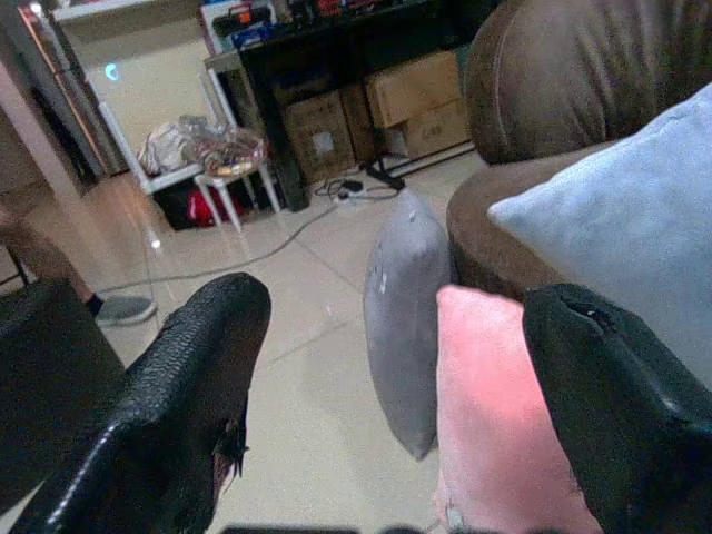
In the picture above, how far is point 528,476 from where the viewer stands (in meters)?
0.467

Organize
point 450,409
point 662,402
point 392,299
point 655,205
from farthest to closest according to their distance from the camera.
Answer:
point 392,299
point 450,409
point 655,205
point 662,402

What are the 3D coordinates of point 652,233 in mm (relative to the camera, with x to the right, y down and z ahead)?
(165, -18, 255)

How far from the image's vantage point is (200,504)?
0.070m

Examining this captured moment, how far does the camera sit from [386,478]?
78.8 centimetres

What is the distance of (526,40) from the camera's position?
2.546 feet

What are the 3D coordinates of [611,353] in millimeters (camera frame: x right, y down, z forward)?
(39, 14, 70)

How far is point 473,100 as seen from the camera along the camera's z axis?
82.4cm

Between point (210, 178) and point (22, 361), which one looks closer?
point (22, 361)

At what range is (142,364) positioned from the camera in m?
0.066

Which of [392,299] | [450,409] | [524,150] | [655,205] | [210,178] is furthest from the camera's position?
[210,178]

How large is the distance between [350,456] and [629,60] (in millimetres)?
862

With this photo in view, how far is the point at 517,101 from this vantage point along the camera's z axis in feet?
2.587

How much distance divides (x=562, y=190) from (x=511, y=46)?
2.053 ft

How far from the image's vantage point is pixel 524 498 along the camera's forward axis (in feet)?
1.571

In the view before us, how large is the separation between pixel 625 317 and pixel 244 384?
0.066 meters

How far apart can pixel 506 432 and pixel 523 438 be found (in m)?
0.021

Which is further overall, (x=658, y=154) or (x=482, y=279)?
(x=482, y=279)

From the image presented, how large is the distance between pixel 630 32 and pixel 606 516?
3.041 feet

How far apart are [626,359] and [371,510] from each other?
785 mm

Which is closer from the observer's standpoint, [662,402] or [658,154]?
[662,402]

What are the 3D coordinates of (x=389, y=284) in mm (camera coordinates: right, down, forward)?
(45, 28, 679)

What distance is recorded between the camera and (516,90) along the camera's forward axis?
2.573ft
